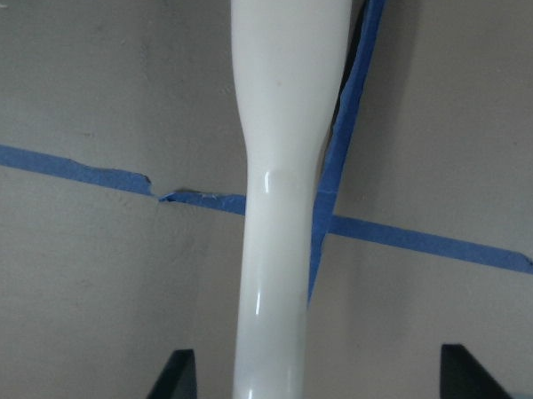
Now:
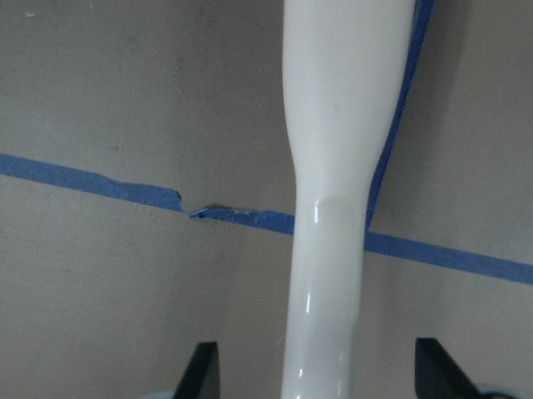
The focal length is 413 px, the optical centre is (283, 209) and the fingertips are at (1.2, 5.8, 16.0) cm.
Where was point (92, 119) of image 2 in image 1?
[64, 105]
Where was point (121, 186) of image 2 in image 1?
[92, 171]
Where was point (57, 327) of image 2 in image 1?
[33, 311]
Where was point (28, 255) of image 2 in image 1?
[4, 240]
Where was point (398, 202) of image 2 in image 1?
[361, 186]
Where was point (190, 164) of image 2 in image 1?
[158, 149]
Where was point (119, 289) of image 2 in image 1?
[92, 272]
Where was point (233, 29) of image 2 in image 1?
[196, 18]
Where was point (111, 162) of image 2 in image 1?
[82, 148]
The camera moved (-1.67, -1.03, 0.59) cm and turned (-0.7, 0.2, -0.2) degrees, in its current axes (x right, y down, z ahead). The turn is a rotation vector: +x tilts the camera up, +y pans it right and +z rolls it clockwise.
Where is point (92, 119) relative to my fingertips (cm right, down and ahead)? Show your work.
Same point in image 1: (64, 105)
Lens distortion: small
With the camera's turn undone = (64, 105) rotated by (0.7, -0.2, 0.2) degrees = (62, 99)
Parallax in x = 62 - 92 = -30 px
Pixels from centre = 62 - 283 = -221 px
Depth = (focal length * move right - pixels from centre * move ahead) / parallax = (413 * (-1.67) - (-221) * 0.59) / (-30) = (-689.71 - (-130.39)) / (-30) = -559.32 / (-30) = 18.6 cm
Right of the camera = (x - centre x) * depth / focal length = (92 - 283) * 18.6 / 413 = -8.6 cm
Down from the camera = (y - centre y) * depth / focal length = (119 - 209) * 18.6 / 413 = -4.1 cm
Offset = (right, down, depth) - fingertips = (-8.6, -4.1, 18.6) - (1.2, 5.8, 16.0) = (-9.8, -9.9, 2.6) cm
Between the fingers? no
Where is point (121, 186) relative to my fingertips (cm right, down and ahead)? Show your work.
Same point in image 1: (92, 171)
Lens distortion: small
With the camera's turn undone = (92, 171) rotated by (0.7, -0.2, 0.2) degrees = (90, 165)
Parallax in x = 90 - 121 = -31 px
Pixels from centre = 90 - 283 = -193 px
Depth = (focal length * move right - pixels from centre * move ahead) / parallax = (413 * (-1.67) - (-193) * 0.59) / (-31) = (-689.71 - (-113.87)) / (-31) = -575.84 / (-31) = 18.6 cm
Right of the camera = (x - centre x) * depth / focal length = (121 - 283) * 18.6 / 413 = -7.3 cm
Down from the camera = (y - centre y) * depth / focal length = (186 - 209) * 18.6 / 413 = -1.0 cm
Offset = (right, down, depth) - fingertips = (-7.3, -1.0, 18.6) - (1.2, 5.8, 16.0) = (-8.5, -6.8, 2.6) cm
Between the fingers? no
